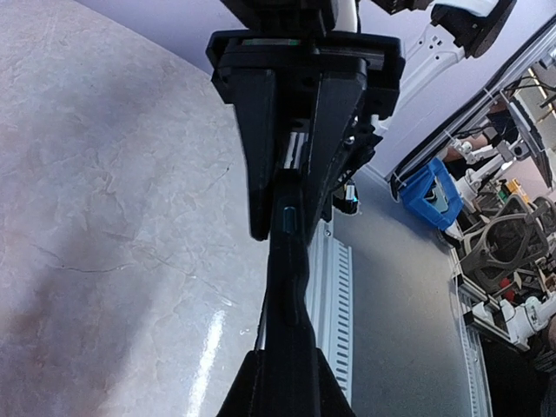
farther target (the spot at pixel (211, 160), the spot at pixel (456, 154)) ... the spot at pixel (456, 154)
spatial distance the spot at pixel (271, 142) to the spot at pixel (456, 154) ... 130.0 centimeters
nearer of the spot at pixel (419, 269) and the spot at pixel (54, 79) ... the spot at pixel (54, 79)
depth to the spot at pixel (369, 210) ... 61.1 centimeters
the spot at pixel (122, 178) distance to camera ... 31.6 centimeters
